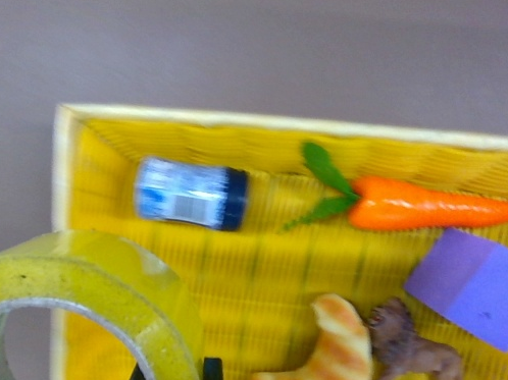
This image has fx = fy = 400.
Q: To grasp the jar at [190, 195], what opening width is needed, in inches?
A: about 1.7in
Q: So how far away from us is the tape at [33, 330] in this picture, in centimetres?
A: about 36.6cm
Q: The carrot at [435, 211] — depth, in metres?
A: about 0.299m
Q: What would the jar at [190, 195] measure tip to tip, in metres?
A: about 0.081m
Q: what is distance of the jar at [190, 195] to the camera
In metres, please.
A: about 0.282m
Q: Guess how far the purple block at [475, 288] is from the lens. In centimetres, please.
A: about 27.6cm
